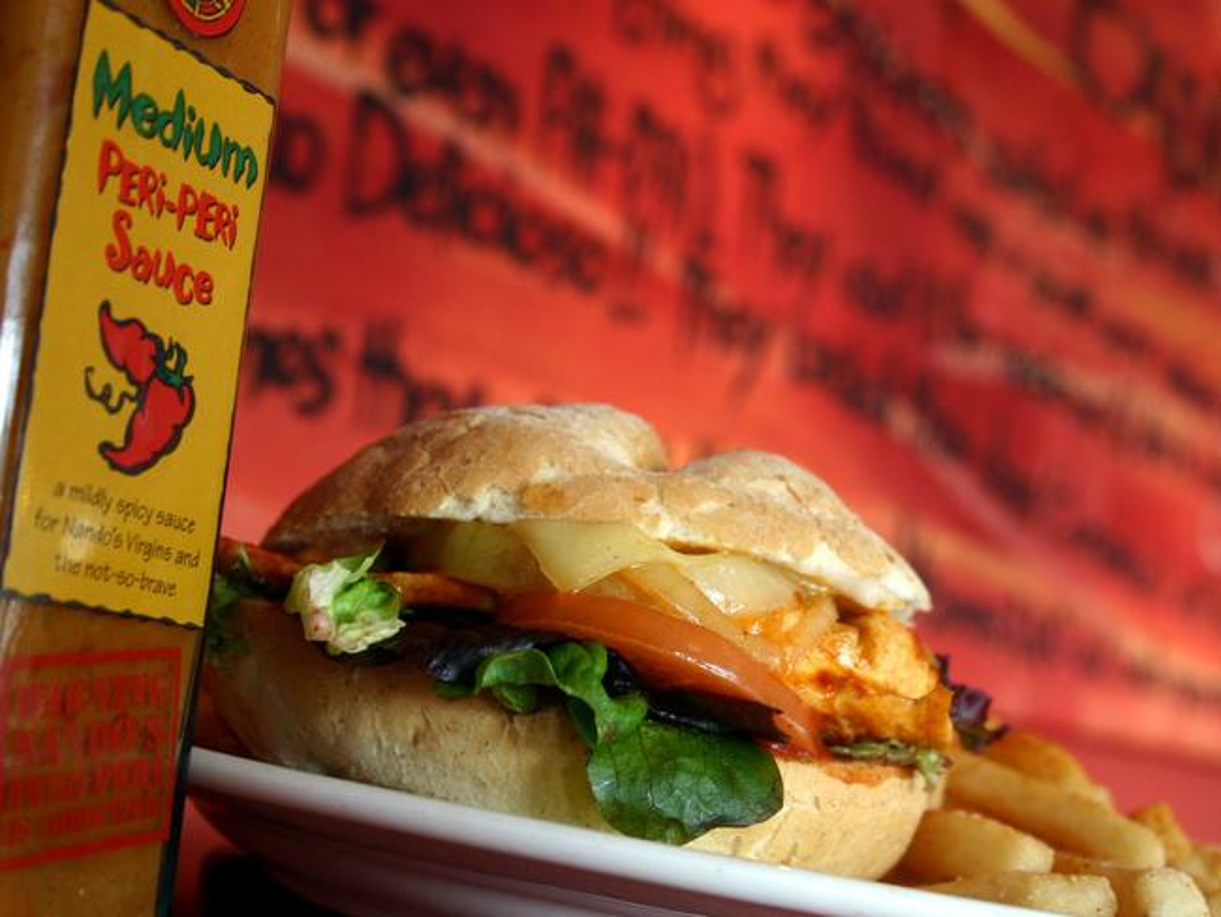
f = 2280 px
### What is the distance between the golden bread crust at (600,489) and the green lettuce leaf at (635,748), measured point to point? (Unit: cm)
4.6 cm

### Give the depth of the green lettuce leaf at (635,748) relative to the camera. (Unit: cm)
35.8 cm

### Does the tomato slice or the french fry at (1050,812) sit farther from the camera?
the french fry

